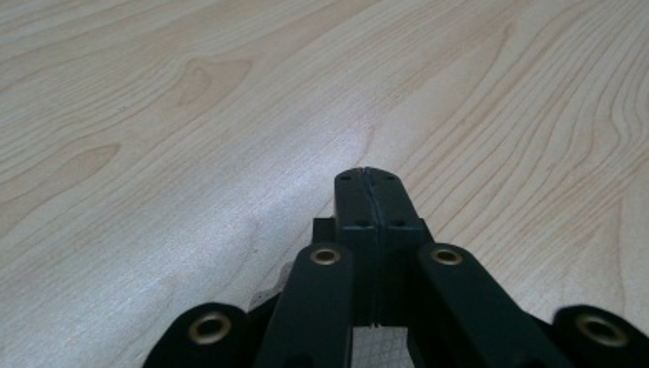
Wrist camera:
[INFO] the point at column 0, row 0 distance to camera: 0.162 m
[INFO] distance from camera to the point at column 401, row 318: 0.082 m
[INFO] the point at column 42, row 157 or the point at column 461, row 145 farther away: the point at column 461, row 145
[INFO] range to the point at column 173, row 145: 0.142 m
